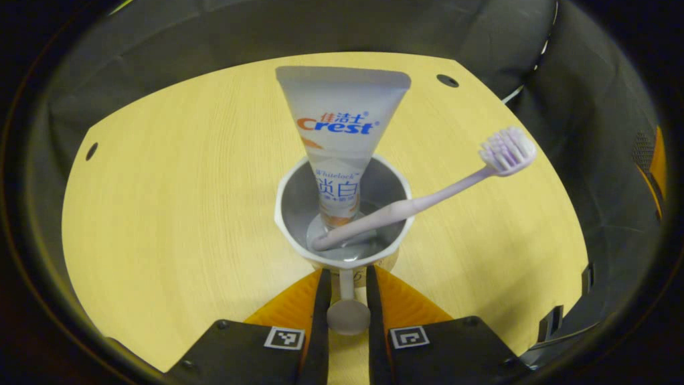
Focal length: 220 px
range the toothpaste located at (340,137) to the cup located at (296,196) ... 7.2 centimetres
distance camera to the toothpaste located at (340,137) ... 8.0 centimetres
straight-line distance the wooden desktop located at (187,204) to the toothbrush located at (429,201) ... 28.0 centimetres
the cup located at (296,196) observed depth ... 14.0 centimetres
closer: the wooden desktop located at (187,204) or the toothbrush located at (429,201) ... The toothbrush
front-most of point (230,57), point (495,280) ... Point (495,280)
camera depth of point (222,45) ... 32.9 centimetres
point (495,280) distance from point (222,45) ... 73.4 centimetres
